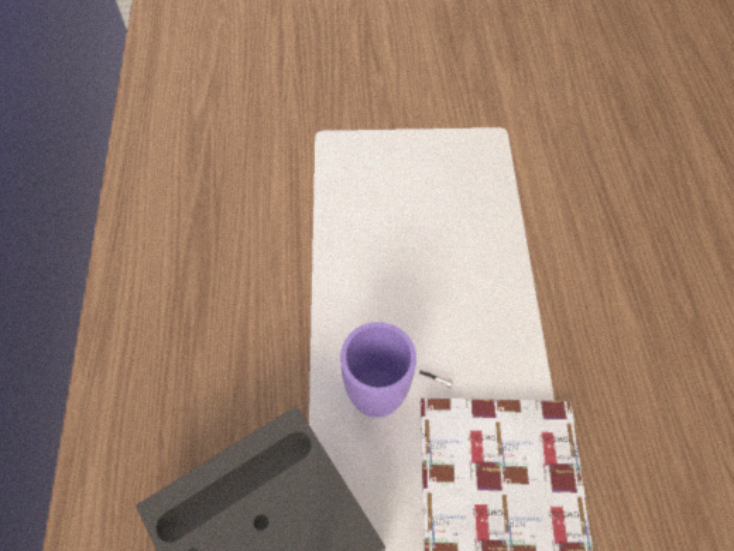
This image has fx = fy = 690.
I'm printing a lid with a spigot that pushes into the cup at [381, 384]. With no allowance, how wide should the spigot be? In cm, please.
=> 5.3 cm
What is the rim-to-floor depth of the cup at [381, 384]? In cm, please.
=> 7.8 cm
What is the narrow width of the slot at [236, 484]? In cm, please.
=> 2.2 cm
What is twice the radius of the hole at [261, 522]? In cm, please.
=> 1.1 cm
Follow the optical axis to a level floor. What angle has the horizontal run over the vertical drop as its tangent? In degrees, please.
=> 30 degrees
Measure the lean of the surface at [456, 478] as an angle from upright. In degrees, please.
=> 90 degrees
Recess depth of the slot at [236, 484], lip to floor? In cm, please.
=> 1.9 cm
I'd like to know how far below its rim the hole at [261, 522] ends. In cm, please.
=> 1.4 cm
